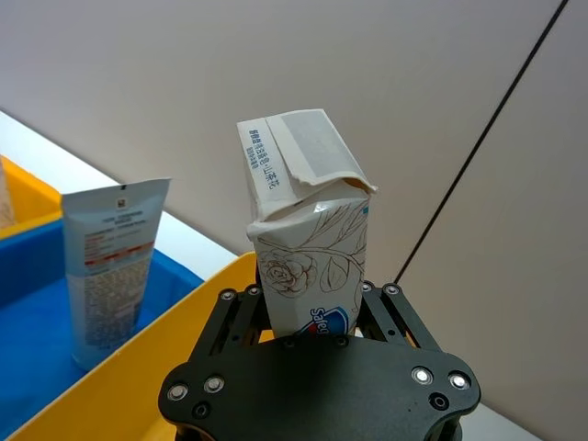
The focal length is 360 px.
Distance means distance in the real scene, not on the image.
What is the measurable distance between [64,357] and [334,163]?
1.024 ft

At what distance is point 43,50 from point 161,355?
54.9cm

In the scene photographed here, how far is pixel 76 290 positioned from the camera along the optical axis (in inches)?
9.79

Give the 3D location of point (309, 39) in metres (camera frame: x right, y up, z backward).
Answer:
(0.014, 0.186, -0.375)

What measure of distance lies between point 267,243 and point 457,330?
38.0 cm

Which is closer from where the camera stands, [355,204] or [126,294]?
[355,204]

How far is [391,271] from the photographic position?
0.424 meters

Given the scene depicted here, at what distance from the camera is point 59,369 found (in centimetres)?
29.2

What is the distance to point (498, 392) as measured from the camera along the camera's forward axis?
16.13 inches

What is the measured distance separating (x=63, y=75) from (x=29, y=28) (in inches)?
3.26

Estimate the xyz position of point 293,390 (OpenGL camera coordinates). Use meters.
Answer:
(-0.001, -0.049, -0.102)

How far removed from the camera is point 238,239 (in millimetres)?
510

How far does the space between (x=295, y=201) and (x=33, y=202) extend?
0.396 meters

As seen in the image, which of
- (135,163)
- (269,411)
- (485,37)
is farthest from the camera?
(135,163)

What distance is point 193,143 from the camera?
0.489 m

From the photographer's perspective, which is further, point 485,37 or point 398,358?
point 485,37

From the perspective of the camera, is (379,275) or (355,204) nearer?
(355,204)

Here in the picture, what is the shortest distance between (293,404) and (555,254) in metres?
0.346

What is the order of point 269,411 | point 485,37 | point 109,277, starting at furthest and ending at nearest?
point 485,37 → point 109,277 → point 269,411

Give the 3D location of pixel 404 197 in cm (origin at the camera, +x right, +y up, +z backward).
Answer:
(11.7, 2.2, -38.8)

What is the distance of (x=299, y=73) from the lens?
392 millimetres

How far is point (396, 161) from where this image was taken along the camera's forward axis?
379 millimetres

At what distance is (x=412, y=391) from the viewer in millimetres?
101
